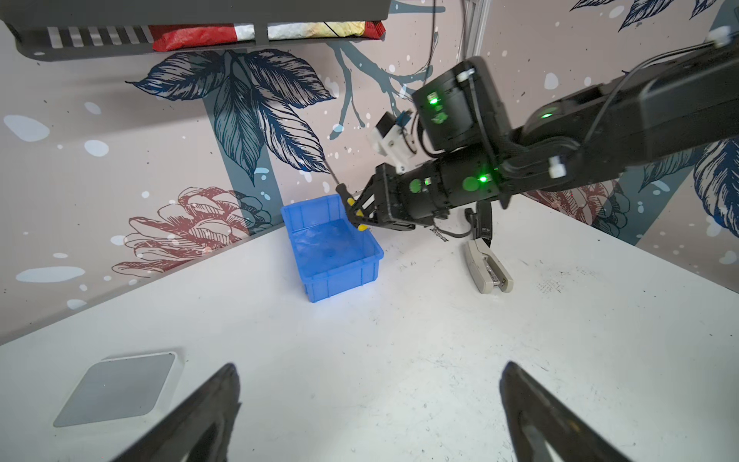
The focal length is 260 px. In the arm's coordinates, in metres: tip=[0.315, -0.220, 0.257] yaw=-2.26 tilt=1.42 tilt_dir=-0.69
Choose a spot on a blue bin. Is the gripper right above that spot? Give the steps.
Blue bin: pixel (337, 252)
Spot straight below the gripper: below the picture
Gap right in the picture ≈ -0.058 m
Gap up in the picture ≈ 0.325 m
Picture right, in the arm's axes = (cos(yaw), sin(yaw)) = (cos(-2.26), sin(-2.26)) = (-0.636, -0.772)
Picture up, in the arm's axes = (-sin(yaw), cos(yaw)) = (0.772, -0.636)
Move = gap right × picture right + gap up × picture up = -0.058 × (-0.636, -0.772) + 0.325 × (0.772, -0.636) = (0.288, -0.162) m
Target = tip + move = (0.315, -0.220) + (0.288, -0.162) = (0.603, -0.382) m
Length of the move = √(0.288² + (-0.162)²) = 0.330 m
Lined up (within 0.02 m)? 0.330 ≥ 0.02, so no
